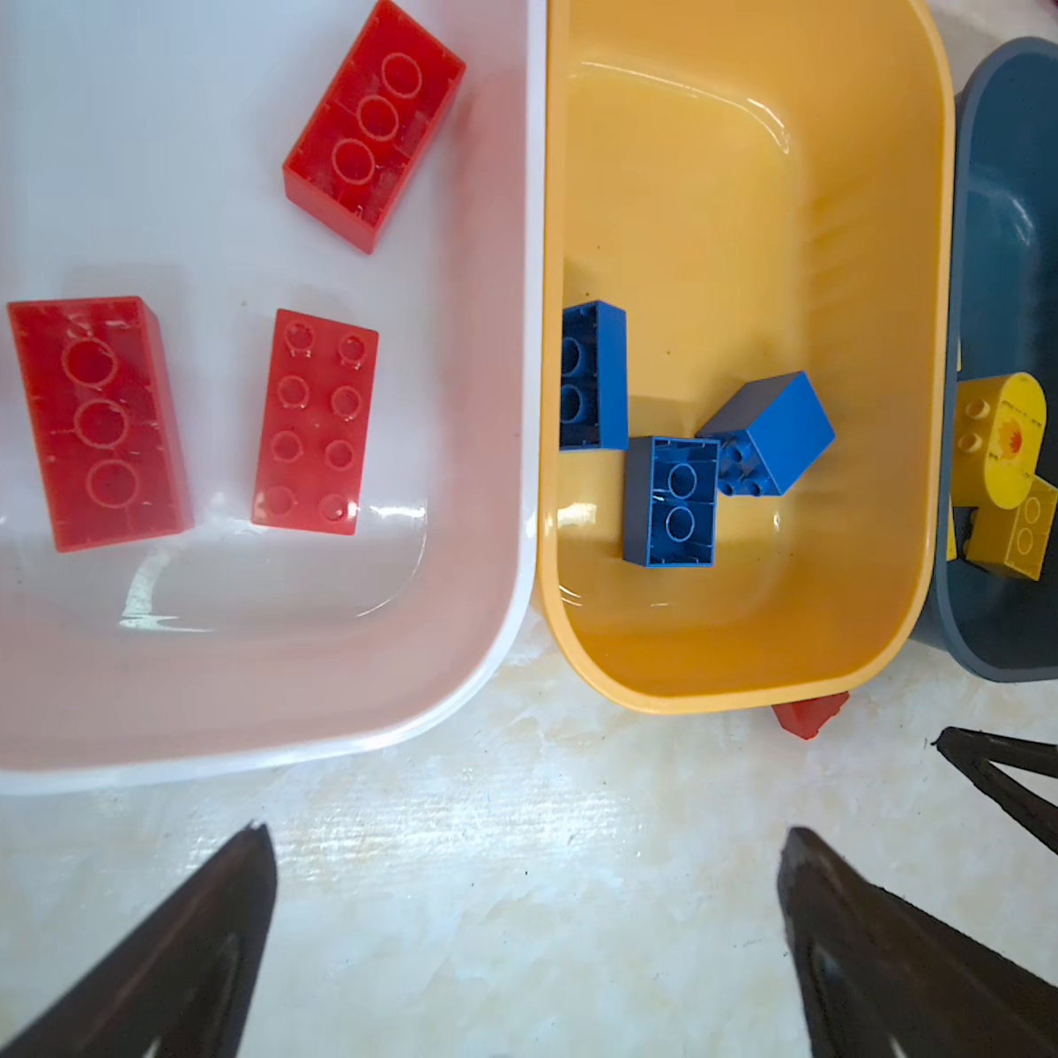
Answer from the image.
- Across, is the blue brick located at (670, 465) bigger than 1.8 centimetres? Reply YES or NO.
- YES.
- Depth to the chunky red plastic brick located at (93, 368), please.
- 16.7 centimetres.
